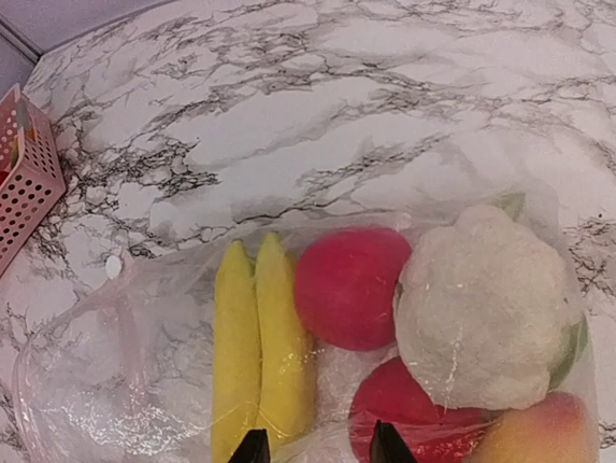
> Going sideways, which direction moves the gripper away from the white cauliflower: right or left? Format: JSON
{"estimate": "left"}
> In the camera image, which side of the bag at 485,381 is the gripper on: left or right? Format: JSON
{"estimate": "left"}
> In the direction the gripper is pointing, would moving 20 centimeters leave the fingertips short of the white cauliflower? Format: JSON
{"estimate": false}
